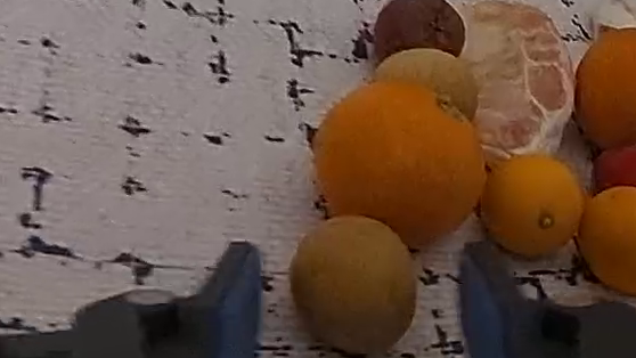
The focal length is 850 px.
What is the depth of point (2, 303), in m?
0.15
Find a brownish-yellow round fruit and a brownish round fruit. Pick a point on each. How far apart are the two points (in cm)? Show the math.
Brownish-yellow round fruit: at (350, 269), depth ~ 16.0 cm
Brownish round fruit: at (420, 17), depth ~ 23.5 cm
Gap across the image ~ 5.5 cm
Depth gap = 23.5 - 16.0 = 7.5 cm
Distance = sqrt(gap across the image**2 + depth gap**2) = sqrt(5.5**2 + 7.5**2) = 9.3 cm
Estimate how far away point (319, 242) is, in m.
0.16
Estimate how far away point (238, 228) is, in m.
0.18
